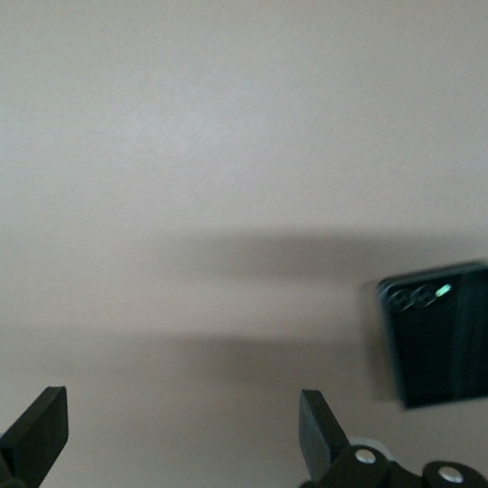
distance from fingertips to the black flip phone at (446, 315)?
16.0 centimetres away.

